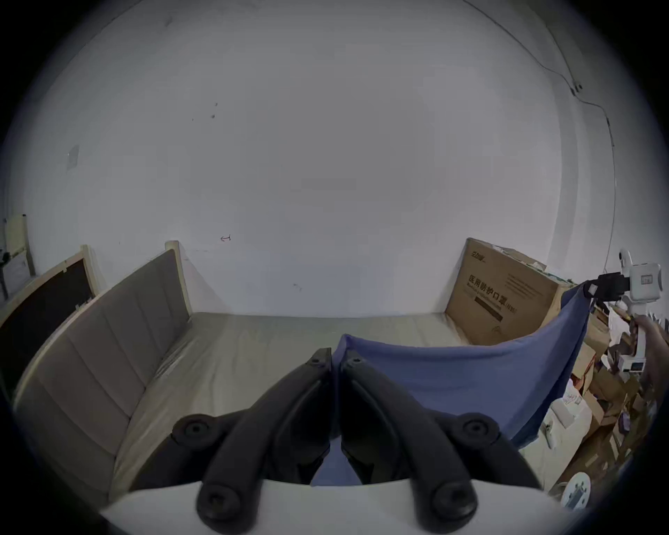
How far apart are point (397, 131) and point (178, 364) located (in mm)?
1318

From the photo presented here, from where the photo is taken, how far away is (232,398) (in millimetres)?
493

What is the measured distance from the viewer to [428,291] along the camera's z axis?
105.3 centimetres

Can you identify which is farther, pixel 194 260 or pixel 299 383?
pixel 194 260

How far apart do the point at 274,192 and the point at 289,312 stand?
57.4 cm

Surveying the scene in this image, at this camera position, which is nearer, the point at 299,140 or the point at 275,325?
the point at 299,140

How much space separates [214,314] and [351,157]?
99.0 centimetres

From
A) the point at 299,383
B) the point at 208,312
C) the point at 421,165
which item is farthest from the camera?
the point at 208,312

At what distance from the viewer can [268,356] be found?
700 mm

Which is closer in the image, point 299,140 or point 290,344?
point 299,140

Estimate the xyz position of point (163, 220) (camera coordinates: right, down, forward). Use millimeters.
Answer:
(-803, -225, 687)

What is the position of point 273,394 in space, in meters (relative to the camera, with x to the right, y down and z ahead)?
(-0.024, 0.050, 0.066)

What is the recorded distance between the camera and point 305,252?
86.2 cm

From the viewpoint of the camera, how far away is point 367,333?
90.0 centimetres

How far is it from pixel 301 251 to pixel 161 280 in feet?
2.055

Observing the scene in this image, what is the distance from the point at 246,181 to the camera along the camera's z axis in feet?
2.323

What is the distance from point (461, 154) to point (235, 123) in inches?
42.24

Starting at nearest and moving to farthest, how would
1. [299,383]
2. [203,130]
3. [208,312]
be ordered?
[299,383] < [203,130] < [208,312]

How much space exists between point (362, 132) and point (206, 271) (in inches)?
36.91

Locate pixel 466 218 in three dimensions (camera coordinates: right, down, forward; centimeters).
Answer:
(72.2, -27.5, 91.6)

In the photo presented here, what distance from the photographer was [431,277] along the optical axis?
3.349 feet

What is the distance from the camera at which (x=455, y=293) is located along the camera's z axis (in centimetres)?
106.9

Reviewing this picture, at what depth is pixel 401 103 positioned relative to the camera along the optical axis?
65.1 centimetres
